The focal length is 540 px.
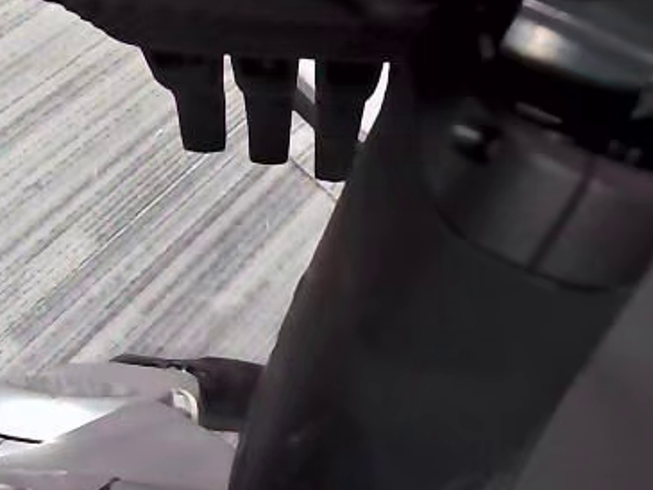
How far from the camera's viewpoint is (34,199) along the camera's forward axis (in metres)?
0.610

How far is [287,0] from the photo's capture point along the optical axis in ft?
0.193

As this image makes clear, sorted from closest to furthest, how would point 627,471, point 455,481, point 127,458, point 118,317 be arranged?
point 455,481 < point 127,458 < point 627,471 < point 118,317

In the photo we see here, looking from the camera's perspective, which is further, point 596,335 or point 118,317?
point 118,317

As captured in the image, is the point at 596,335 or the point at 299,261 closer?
the point at 596,335

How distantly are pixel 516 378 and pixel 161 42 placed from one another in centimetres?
6.7

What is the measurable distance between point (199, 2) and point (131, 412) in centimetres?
16.5

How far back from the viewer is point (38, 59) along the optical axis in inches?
25.43

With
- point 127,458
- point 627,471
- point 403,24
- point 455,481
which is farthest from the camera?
point 627,471

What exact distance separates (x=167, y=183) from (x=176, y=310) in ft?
0.507

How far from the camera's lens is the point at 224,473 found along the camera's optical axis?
15.1 centimetres

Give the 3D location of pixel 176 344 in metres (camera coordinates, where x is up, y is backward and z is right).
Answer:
(-0.111, -0.621, -0.169)

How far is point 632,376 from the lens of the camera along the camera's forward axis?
415 millimetres

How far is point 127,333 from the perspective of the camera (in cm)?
60.8

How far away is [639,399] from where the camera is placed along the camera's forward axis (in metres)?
0.389

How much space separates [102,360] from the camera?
0.596 m

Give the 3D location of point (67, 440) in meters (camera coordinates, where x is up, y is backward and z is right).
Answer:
(-0.056, -0.161, -0.075)

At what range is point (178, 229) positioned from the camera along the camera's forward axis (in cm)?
64.8

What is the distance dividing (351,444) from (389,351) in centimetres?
2.1

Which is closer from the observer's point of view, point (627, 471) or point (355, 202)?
point (355, 202)

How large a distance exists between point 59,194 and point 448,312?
0.641m

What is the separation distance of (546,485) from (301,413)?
0.386m

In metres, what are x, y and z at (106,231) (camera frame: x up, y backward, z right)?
(0.016, -0.625, -0.254)
